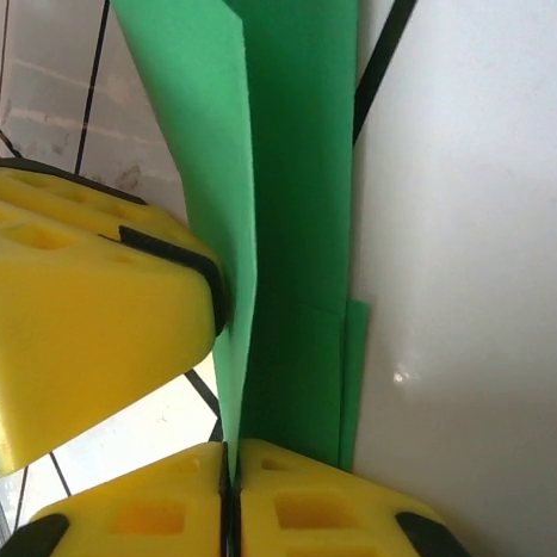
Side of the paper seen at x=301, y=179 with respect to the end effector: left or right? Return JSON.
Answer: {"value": "right"}
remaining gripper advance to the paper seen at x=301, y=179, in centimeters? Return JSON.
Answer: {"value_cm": 1.4}
